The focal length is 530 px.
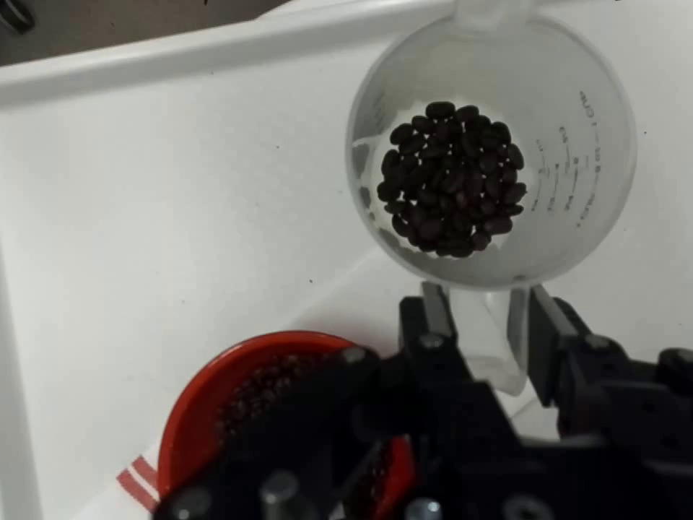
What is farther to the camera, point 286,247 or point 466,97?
point 286,247

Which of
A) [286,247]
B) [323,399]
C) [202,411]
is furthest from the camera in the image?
[286,247]

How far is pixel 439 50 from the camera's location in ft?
0.571

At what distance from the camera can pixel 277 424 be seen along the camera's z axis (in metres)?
0.099

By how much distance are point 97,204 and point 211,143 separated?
93mm

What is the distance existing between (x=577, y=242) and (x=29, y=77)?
0.362 m

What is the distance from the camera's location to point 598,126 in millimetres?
165

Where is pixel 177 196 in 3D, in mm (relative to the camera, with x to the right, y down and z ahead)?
(-118, -45, 382)

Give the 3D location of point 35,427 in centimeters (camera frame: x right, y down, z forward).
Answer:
(-22.0, 11.9, 39.3)

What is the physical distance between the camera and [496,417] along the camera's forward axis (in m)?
0.092

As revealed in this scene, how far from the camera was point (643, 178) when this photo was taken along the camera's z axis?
0.349 meters

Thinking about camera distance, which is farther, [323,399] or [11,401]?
[11,401]

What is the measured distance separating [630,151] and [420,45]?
0.072 m

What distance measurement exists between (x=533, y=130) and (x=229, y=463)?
0.532 feet

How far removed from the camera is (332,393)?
108 mm

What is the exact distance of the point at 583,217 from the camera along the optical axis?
169 mm

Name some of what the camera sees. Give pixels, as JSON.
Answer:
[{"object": "clear measuring cup", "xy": [587, 137]}]

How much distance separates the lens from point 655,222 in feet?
1.138
